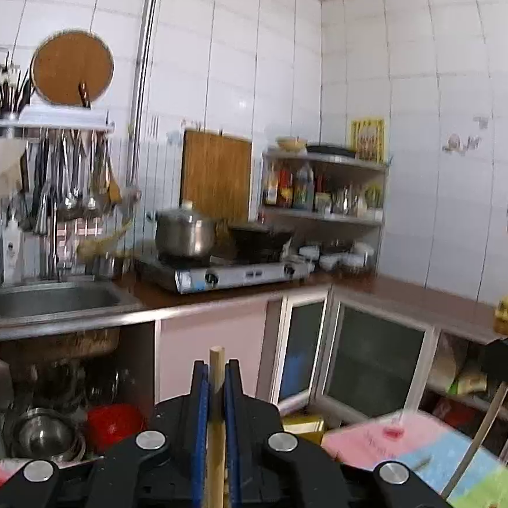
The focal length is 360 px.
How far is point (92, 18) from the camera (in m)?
1.21
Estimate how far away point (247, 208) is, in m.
1.96
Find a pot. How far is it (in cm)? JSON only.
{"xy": [184, 232], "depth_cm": 133.1}
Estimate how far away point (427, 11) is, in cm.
140.6
